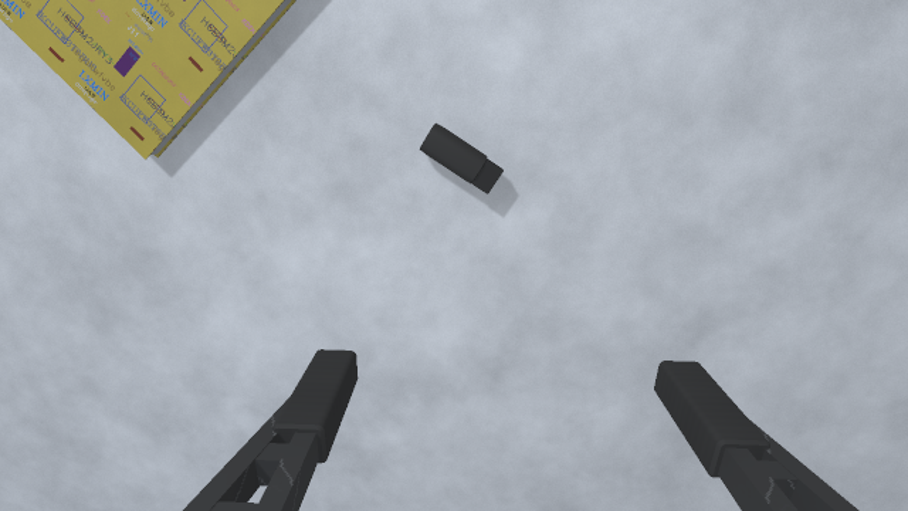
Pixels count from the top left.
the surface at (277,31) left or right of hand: Left
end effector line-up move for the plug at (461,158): Left: 0.4 inches / up: 0.8 inches
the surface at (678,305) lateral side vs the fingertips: Right
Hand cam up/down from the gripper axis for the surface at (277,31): Up
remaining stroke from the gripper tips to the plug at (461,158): 7.2 inches
